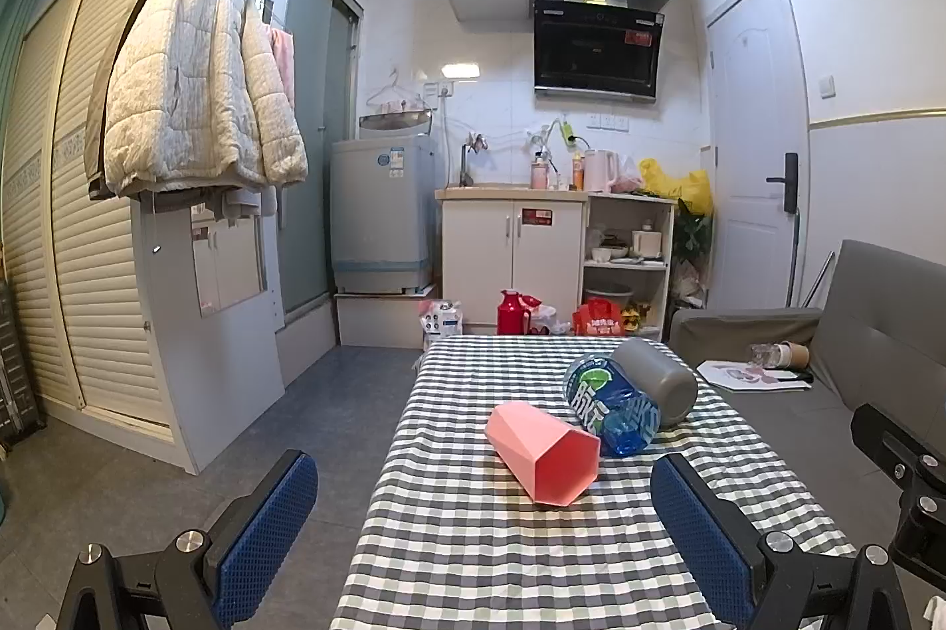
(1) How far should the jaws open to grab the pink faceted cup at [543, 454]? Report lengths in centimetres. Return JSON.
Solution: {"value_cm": 6.1}
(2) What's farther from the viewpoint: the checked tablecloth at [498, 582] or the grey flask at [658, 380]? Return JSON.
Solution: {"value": "grey flask"}
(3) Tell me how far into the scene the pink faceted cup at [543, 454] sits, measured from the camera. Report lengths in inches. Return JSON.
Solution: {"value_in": 11.3}
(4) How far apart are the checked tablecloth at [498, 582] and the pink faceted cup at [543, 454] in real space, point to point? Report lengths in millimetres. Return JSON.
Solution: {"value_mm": 98}
